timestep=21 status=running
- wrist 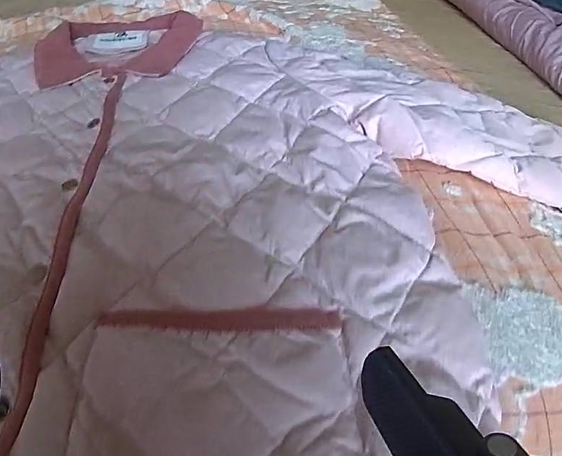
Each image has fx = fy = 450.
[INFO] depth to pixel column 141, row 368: 22.2 cm
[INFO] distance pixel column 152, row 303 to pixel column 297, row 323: 8.7 cm
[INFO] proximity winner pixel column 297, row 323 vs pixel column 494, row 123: Pixel column 297, row 323
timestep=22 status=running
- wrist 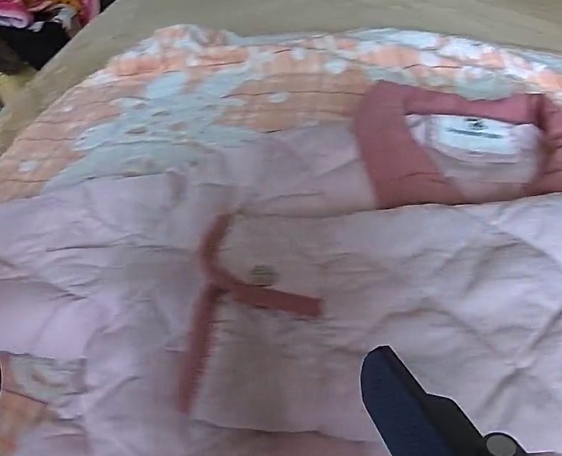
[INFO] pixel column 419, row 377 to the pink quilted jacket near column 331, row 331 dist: 5.5 cm
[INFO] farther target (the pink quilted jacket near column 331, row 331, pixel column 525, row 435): The pink quilted jacket near column 331, row 331
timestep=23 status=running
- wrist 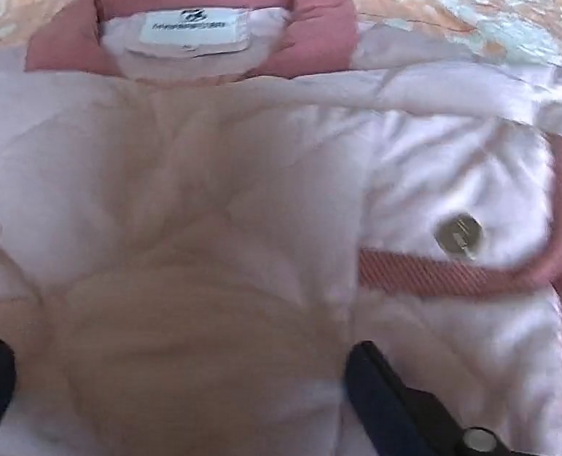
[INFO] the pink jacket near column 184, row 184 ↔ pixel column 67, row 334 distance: 6.1 cm
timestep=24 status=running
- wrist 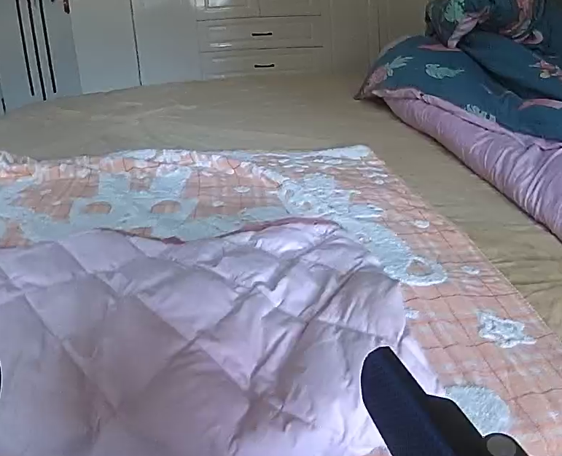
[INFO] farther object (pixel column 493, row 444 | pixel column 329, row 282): Pixel column 329, row 282
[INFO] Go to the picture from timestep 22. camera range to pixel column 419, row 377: 21.2 cm
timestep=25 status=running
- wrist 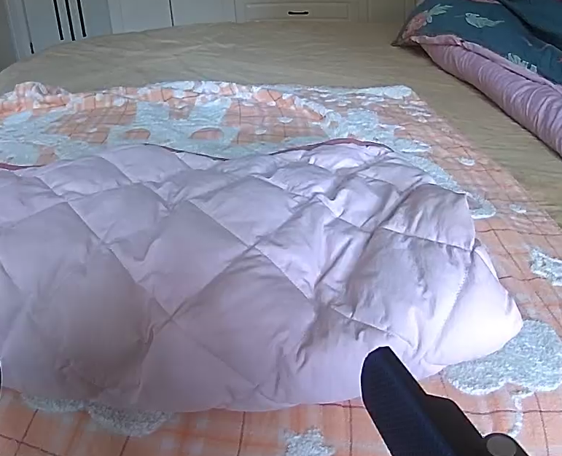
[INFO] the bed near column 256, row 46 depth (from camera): 130.2 cm
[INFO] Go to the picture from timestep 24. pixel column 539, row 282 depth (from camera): 52.5 cm
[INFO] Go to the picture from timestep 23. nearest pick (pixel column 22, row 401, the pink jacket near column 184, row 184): Pixel column 22, row 401
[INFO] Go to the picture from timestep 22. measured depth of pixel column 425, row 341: 22.6 cm
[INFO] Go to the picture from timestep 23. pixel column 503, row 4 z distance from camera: 39.5 cm
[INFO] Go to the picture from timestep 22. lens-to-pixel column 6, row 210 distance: 37.2 cm
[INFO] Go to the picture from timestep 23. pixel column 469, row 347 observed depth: 11.0 cm
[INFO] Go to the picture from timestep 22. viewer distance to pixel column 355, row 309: 24.6 cm
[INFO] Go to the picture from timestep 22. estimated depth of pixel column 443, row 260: 26.1 cm
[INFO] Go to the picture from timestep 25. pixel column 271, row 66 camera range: 109.6 cm
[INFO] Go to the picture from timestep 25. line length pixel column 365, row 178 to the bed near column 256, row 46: 106.7 cm
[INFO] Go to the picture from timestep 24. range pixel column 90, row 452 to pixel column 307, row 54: 283.7 cm
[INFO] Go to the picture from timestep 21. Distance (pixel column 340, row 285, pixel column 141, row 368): 12.6 cm
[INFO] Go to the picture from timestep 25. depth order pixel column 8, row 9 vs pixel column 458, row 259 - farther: Pixel column 8, row 9
